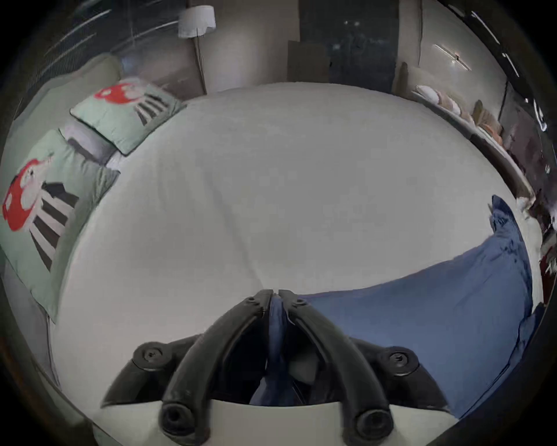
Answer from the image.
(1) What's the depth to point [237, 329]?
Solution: 0.065 m.
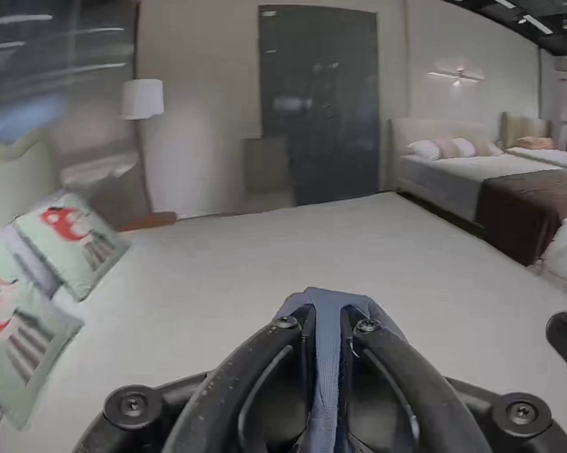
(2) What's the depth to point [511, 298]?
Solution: 0.477 m.
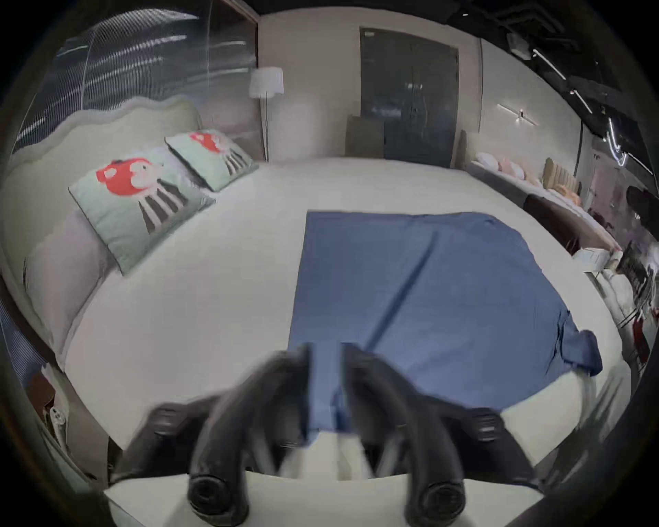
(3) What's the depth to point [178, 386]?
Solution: 0.161 m.
